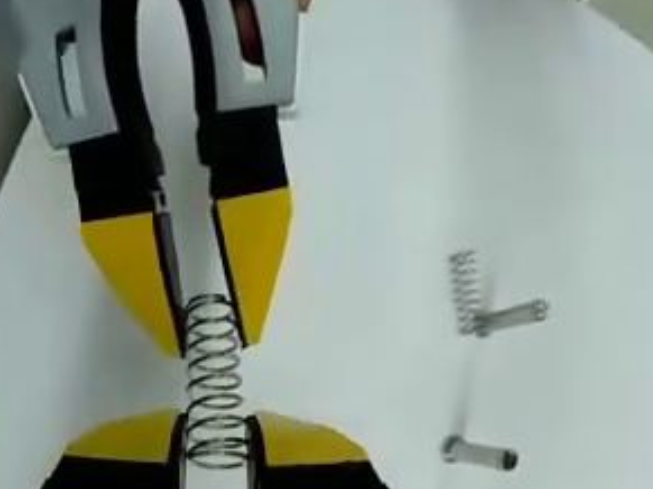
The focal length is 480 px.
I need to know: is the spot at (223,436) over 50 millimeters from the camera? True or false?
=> True.
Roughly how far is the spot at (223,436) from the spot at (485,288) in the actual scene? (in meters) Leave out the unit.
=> 0.223
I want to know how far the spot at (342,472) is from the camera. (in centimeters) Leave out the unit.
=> 8.5
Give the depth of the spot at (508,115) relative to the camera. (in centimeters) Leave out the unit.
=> 35.0
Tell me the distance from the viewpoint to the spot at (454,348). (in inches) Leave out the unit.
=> 11.1
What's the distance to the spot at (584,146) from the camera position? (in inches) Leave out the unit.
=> 14.7
